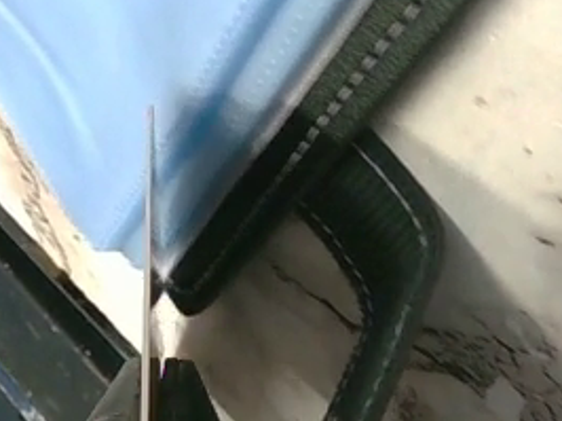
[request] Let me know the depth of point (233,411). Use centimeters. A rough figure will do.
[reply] Around 17 centimeters.
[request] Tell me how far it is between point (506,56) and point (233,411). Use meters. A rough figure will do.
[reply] Around 0.10 meters.
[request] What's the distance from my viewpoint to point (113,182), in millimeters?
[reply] Around 142 millimeters.
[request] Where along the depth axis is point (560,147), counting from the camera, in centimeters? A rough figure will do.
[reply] Around 9 centimeters.
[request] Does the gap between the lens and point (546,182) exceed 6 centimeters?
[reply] Yes.
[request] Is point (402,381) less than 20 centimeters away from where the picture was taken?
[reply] Yes.
